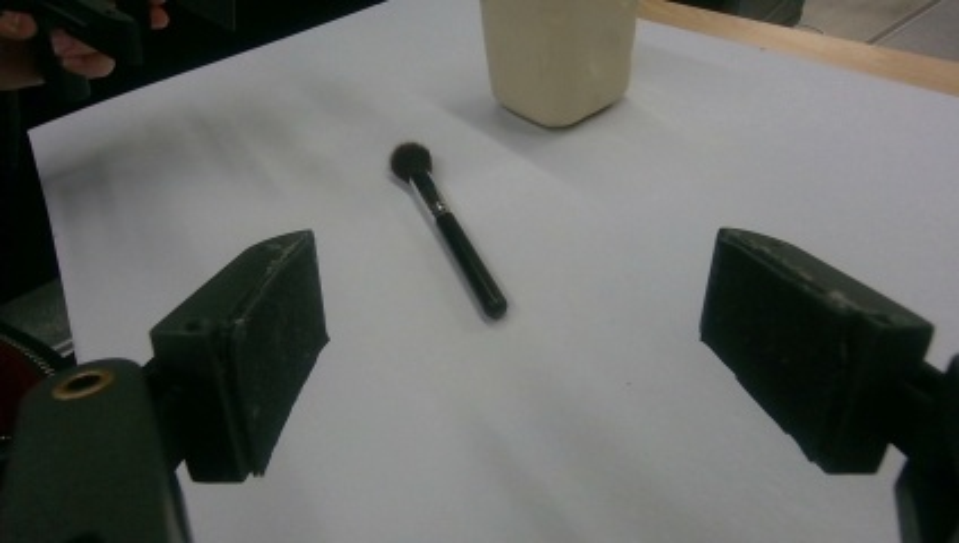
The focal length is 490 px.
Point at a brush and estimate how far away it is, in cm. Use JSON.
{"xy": [448, 231], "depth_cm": 26.5}
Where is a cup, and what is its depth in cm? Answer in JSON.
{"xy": [555, 57], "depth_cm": 29.8}
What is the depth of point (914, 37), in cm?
164.5
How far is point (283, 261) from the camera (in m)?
0.085
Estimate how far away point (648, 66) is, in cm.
39.0
